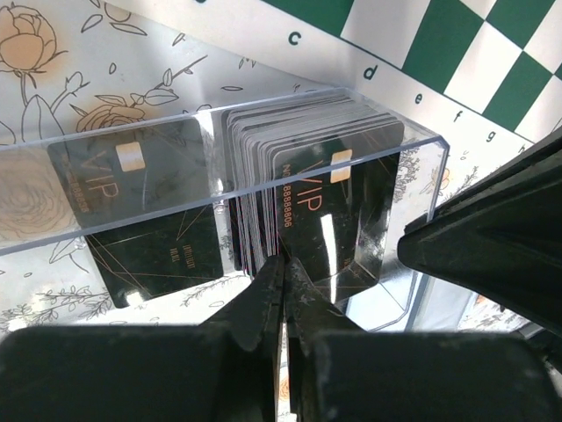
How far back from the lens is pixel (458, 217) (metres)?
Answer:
0.128
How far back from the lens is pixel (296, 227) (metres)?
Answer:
0.143
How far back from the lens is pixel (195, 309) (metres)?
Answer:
0.208
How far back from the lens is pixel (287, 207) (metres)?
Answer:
0.137
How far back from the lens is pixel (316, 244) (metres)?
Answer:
0.152
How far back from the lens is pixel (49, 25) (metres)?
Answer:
0.118
